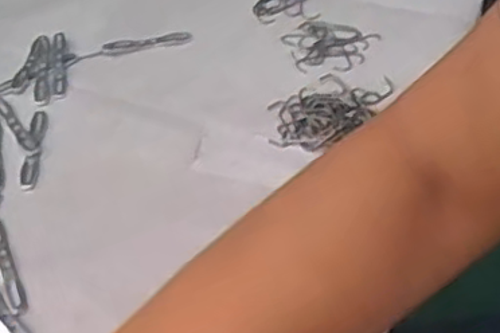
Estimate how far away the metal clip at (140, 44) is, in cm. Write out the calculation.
Opposite edges: (100, 51), (192, 36)
True span ≈ 7.0 cm
Span in pixels = √((192 - 100)² + (51 - 36)²) = 93 px
Focal length ≈ 760 px
Depth = focal length × true span / span in pixels = 760 × 7.0 / 93 = 57.2 cm
